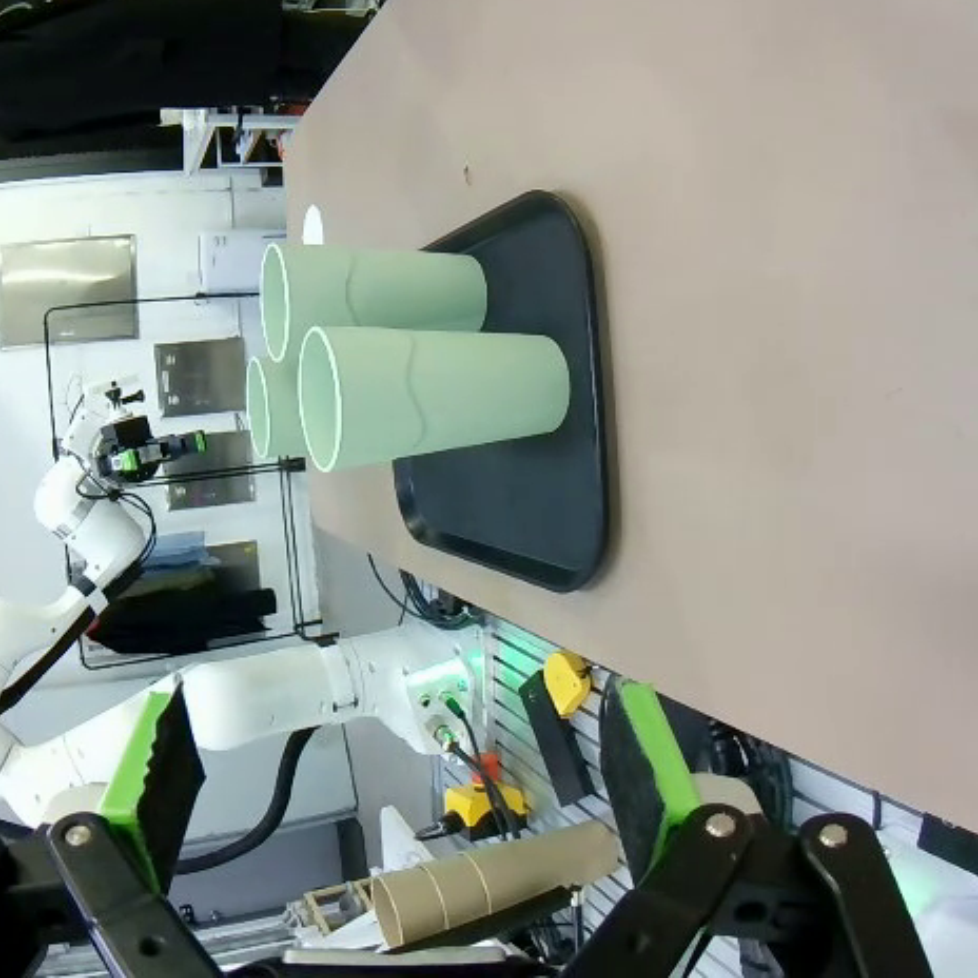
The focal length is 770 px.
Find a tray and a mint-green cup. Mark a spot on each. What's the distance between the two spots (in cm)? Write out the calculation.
Tray: at (517, 509), depth ≈ 56.0 cm
Mint-green cup: at (386, 393), depth ≈ 42.4 cm
Difference across the image ≈ 11.8 cm
Depth difference = 56.0 − 42.4 = 13.6 cm
Straight-line distance = √(difference across the image² + depth difference²) = √(11.8² + 13.6²) = 18.0 cm
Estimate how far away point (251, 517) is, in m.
4.25
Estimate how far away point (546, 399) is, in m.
0.47
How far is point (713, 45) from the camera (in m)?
0.31
